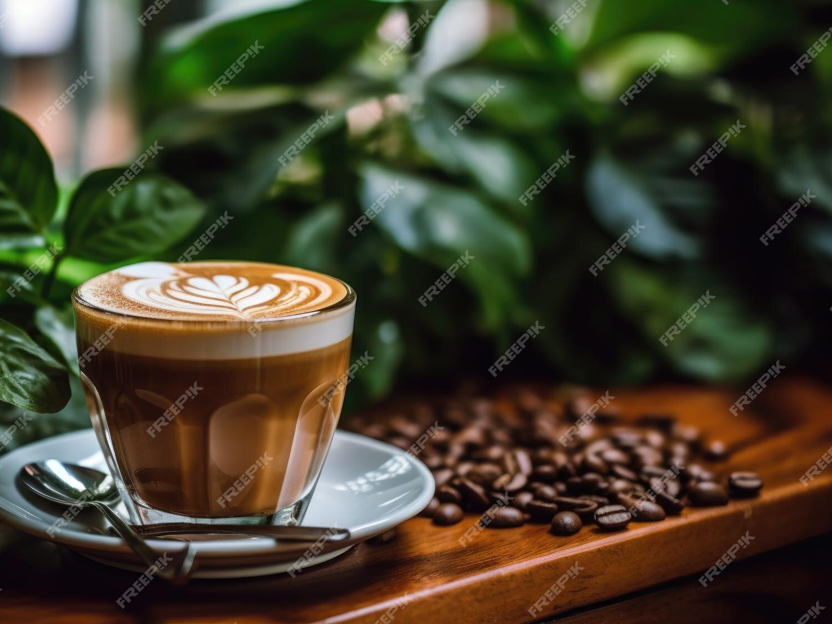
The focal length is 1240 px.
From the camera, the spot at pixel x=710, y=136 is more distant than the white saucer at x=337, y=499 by eighteen centimetres.
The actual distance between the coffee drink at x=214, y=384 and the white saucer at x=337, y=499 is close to seven centimetres.
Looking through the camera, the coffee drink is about thirty-seven centimetres away.
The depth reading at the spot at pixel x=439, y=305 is fifty-seven centimetres.
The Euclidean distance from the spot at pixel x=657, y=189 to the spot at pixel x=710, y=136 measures five centimetres.
